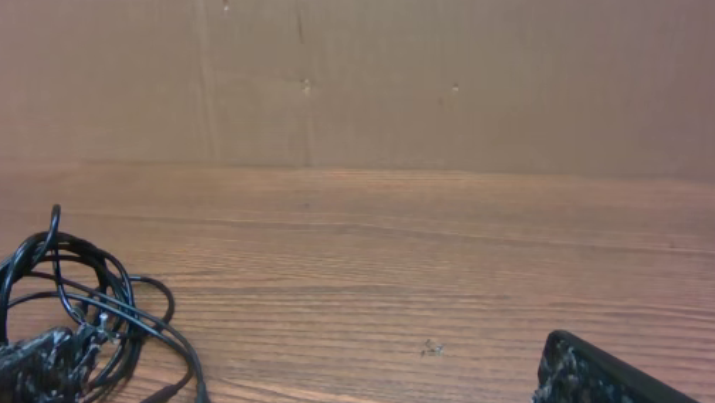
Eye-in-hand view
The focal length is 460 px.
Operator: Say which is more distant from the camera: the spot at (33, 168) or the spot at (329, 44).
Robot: spot at (33, 168)
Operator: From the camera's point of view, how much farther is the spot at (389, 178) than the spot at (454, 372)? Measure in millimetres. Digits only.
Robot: 287
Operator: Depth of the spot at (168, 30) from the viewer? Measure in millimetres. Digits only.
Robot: 591
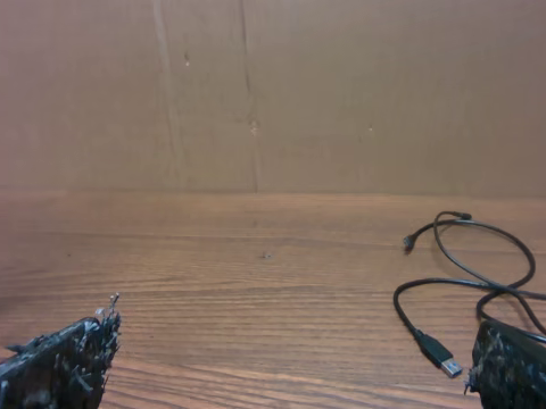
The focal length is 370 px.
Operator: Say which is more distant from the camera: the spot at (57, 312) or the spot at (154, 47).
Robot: spot at (154, 47)
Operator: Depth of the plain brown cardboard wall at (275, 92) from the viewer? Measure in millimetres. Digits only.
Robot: 584
